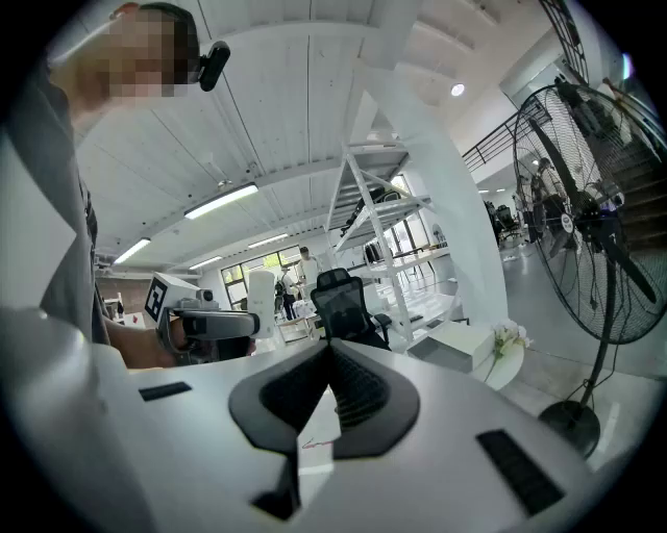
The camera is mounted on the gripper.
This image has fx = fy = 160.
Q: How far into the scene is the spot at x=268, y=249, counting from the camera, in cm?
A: 452.8 centimetres
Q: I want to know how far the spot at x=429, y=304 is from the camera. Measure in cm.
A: 120.3 centimetres
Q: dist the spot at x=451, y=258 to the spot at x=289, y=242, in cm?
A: 434.8 centimetres
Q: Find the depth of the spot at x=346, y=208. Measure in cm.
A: 204.9 centimetres
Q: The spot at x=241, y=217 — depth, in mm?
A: 3192 millimetres
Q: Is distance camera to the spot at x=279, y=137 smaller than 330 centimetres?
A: Yes
